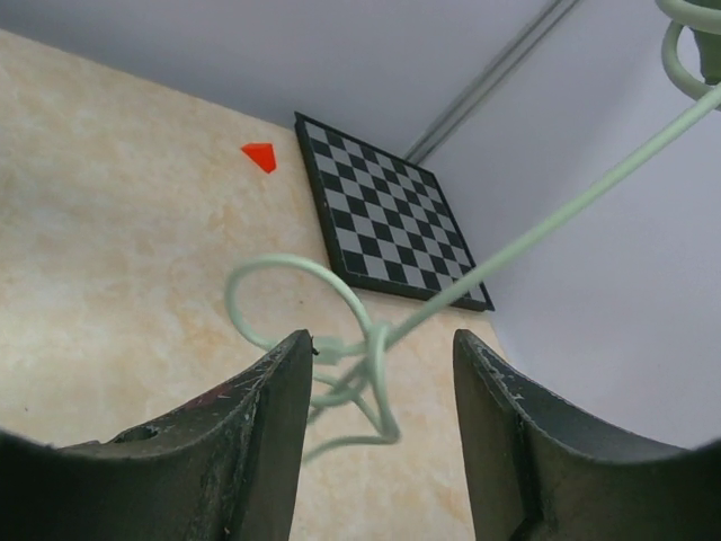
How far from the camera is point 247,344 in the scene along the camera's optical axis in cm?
48.2

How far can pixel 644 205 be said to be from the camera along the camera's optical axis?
0.660 metres

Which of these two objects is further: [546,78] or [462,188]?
[462,188]

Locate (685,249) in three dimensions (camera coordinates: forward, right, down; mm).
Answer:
(617, 435, -28)

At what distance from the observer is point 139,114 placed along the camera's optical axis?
57.6cm

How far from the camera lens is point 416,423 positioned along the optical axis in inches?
21.95

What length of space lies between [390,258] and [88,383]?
1.326 feet

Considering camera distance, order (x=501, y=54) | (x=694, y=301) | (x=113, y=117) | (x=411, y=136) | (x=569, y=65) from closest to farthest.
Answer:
(x=113, y=117)
(x=694, y=301)
(x=569, y=65)
(x=501, y=54)
(x=411, y=136)

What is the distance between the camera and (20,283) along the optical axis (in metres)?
0.390

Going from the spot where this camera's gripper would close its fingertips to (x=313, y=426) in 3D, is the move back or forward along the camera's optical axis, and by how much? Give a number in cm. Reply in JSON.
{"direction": "forward", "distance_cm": 32.4}

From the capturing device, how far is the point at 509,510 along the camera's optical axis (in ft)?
0.256

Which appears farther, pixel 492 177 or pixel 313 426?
pixel 492 177

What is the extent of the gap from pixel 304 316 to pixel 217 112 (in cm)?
31.7

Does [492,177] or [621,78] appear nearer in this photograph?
[621,78]

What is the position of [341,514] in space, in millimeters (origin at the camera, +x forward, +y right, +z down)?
(436, -16, 219)

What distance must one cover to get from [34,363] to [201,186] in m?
0.266

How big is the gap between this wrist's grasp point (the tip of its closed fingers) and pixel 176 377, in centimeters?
32.4

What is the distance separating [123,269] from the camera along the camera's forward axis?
44.9 cm

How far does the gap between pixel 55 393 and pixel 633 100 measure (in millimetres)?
775

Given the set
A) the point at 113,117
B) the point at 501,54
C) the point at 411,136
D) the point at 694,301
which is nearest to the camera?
the point at 113,117

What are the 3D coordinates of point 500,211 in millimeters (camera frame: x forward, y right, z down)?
(837, 246, -103)

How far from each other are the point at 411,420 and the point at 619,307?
0.356m

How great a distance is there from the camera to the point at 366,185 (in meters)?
0.762

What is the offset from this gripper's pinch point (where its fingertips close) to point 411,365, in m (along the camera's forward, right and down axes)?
(0.463, 0.059, 0.099)

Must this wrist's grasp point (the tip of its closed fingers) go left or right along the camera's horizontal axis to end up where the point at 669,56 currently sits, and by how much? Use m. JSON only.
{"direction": "right", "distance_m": 0.110}

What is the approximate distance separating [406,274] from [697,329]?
390 millimetres

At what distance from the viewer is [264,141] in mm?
695
